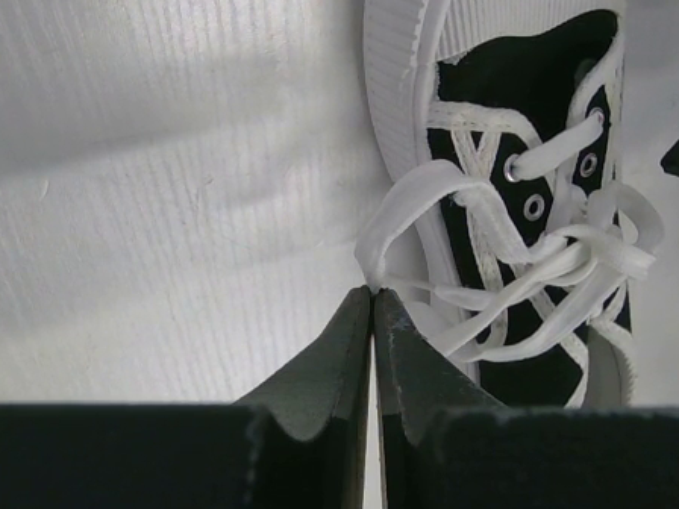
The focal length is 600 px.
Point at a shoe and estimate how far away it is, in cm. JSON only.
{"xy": [493, 5], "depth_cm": 16.4}
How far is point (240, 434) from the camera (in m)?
0.033
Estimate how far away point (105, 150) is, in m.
0.166
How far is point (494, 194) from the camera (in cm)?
17.0
